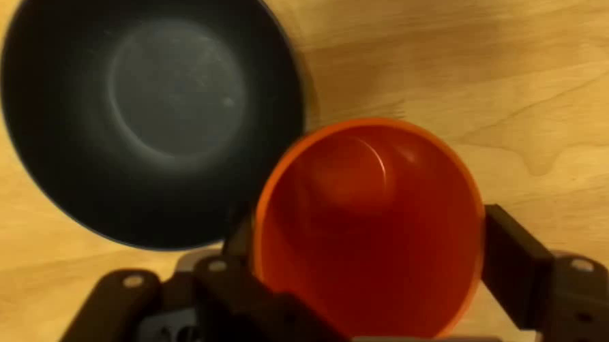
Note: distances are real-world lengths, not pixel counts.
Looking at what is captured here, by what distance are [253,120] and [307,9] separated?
0.079 meters

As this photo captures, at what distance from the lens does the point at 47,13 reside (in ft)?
0.887

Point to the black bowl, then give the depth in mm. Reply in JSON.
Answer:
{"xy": [176, 92], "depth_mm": 331}

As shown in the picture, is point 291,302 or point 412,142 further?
point 412,142

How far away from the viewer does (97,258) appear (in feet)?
1.235

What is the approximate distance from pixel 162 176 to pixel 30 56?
0.111 meters

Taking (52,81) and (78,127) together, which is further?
(78,127)

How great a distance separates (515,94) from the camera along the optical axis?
331mm

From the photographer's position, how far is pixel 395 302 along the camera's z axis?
189mm

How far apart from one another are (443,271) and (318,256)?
0.060m

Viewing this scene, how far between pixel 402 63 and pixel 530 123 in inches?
3.70

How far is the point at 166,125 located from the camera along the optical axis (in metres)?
0.338

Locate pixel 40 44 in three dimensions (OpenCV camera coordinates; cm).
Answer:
(-15.3, -7.3, 28.1)

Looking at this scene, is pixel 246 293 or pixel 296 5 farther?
pixel 296 5

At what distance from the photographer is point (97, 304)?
0.329 feet

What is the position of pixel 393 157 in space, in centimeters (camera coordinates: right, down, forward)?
(3.8, -0.6, 22.1)

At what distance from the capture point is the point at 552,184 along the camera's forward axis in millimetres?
351

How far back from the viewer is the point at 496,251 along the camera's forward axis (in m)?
0.149
